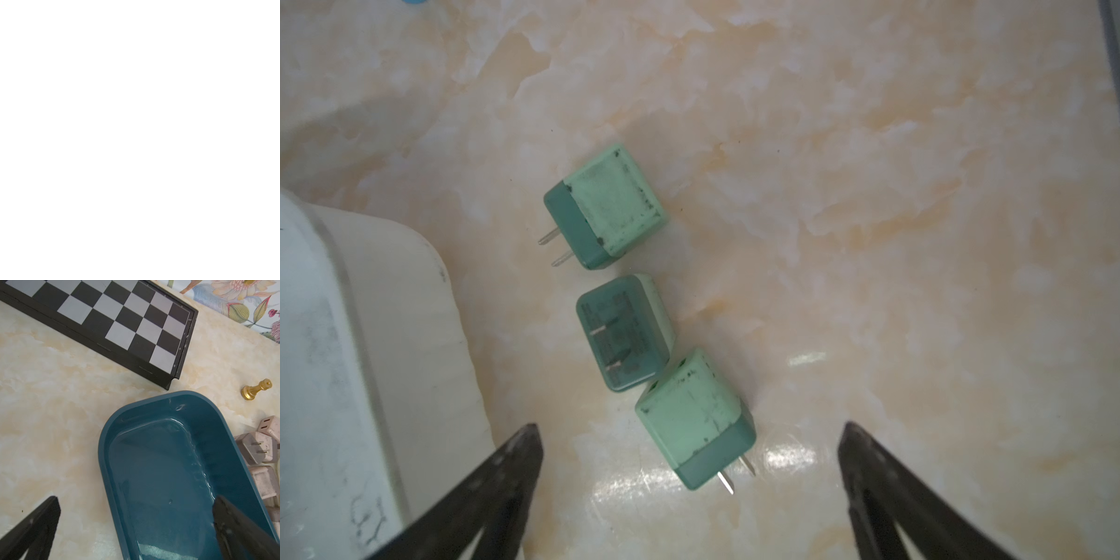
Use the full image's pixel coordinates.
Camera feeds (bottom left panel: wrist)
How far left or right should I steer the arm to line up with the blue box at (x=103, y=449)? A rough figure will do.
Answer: Left by 3cm.
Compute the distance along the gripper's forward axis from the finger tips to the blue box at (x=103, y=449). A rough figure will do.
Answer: 6cm.
